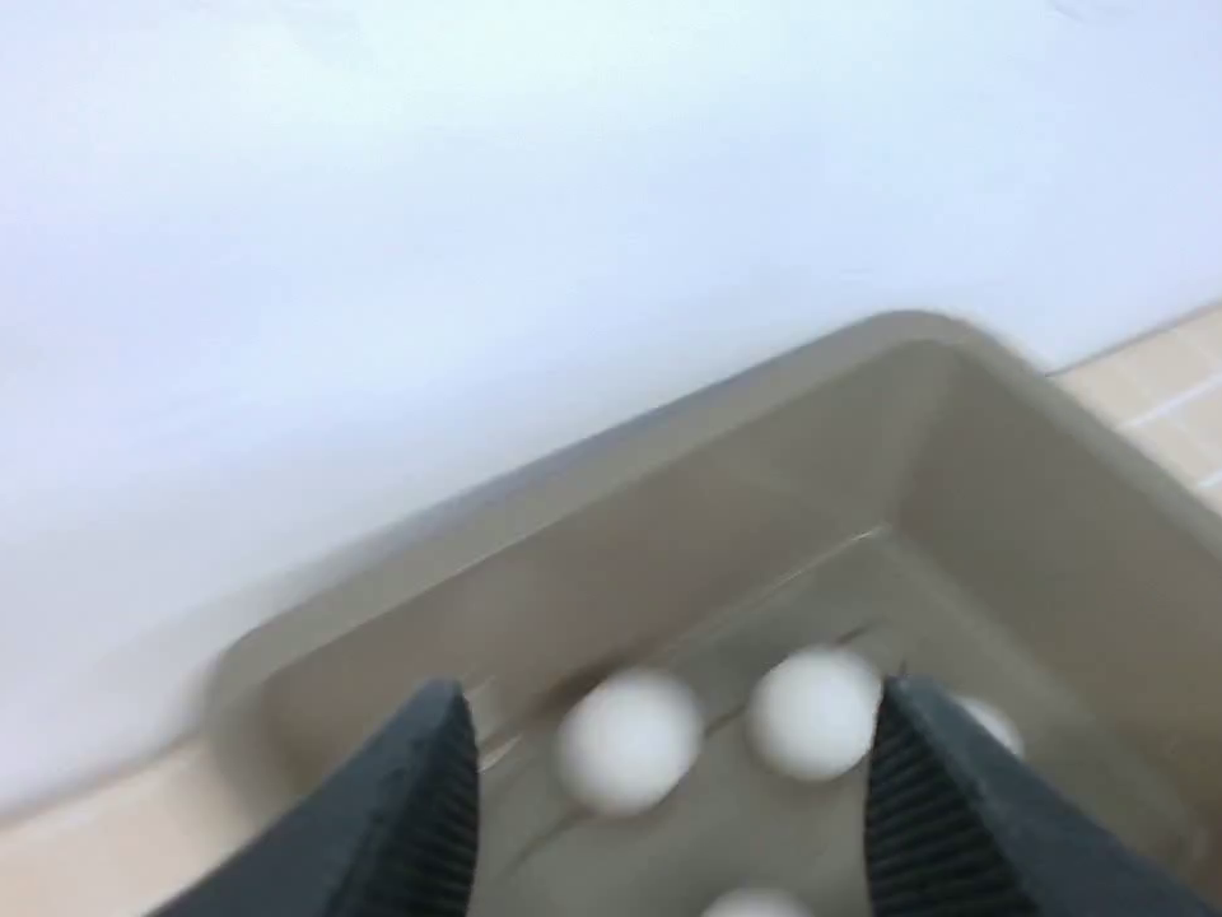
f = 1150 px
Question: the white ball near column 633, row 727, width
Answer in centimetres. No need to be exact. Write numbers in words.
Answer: Five centimetres

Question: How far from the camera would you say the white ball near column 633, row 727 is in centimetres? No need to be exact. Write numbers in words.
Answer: Thirty-five centimetres

